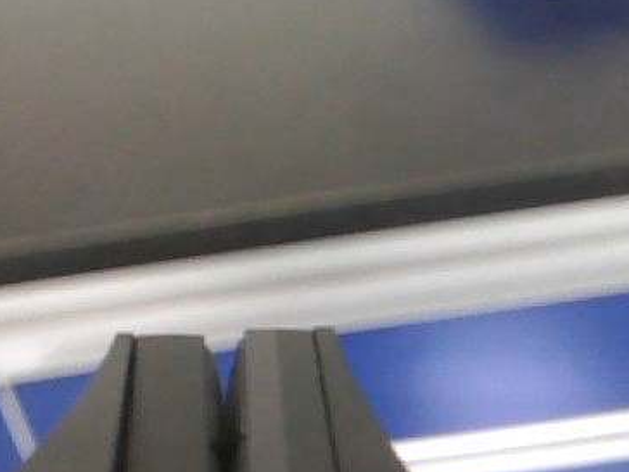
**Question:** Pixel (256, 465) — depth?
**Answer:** Approximately 8.8 cm.

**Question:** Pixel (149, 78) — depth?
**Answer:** Approximately 43.7 cm.

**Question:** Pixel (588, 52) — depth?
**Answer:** Approximately 41.9 cm.

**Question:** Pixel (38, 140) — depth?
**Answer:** Approximately 40.0 cm.

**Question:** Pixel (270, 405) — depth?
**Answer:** Approximately 9.9 cm.

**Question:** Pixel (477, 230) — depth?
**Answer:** Approximately 38.0 cm.

